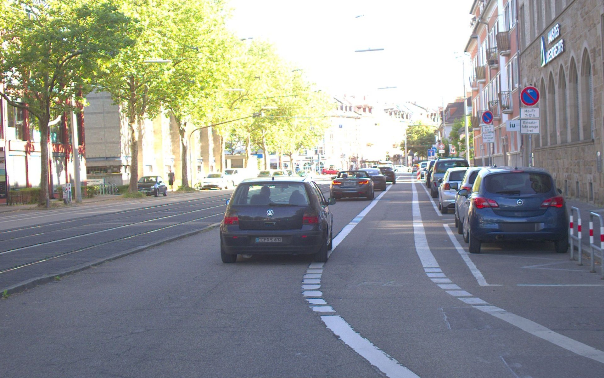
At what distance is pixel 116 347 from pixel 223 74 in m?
62.7

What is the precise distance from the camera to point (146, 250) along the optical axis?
1953 cm

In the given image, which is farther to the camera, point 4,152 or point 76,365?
point 4,152

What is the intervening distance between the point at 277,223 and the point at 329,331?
6.13 meters

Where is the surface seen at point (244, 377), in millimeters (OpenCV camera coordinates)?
(-399, 1377, 7790)

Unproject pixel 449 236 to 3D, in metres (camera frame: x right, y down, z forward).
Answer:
(3.15, 1.08, 22.74)

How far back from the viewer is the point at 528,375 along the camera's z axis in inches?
310

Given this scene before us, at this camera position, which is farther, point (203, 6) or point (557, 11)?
point (203, 6)

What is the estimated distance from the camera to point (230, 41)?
74.0 meters

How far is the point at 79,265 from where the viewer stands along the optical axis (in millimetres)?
16120

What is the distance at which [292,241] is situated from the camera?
1592 centimetres

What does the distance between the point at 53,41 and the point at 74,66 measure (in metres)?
4.54

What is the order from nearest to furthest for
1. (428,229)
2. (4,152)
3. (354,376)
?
(354,376)
(428,229)
(4,152)

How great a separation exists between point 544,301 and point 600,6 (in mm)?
21673

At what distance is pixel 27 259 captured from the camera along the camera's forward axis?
1730 cm

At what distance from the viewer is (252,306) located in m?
11.7

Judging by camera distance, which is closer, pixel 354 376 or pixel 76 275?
pixel 354 376

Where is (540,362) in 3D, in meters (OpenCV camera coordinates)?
(1.87, 1.37, 8.35)

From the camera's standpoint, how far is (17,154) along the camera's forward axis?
62.3m

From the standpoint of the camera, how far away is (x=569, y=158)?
3982 cm

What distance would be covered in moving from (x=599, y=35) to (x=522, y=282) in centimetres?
2008

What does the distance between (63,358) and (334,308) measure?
3.70m

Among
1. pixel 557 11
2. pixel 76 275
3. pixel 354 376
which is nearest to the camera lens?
pixel 354 376
